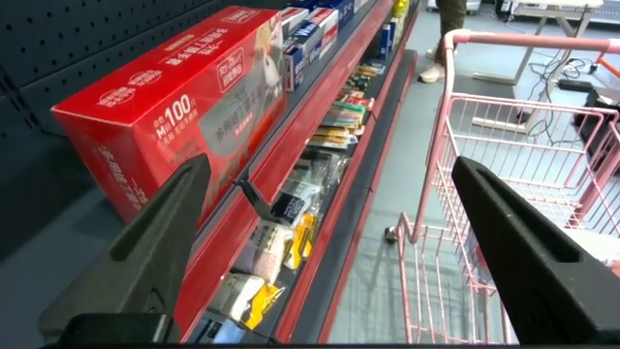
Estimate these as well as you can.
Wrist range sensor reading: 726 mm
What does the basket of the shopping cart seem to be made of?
It seems to be made of pink-coated metal wire.
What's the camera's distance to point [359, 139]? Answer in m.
Its depth is about 1.028 metres.
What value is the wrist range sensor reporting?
The wrist range sensor is reporting 726 mm.
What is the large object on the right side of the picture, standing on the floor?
It is a pink shopping cart.
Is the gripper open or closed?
The gripper is open, with its two fingers spread apart.
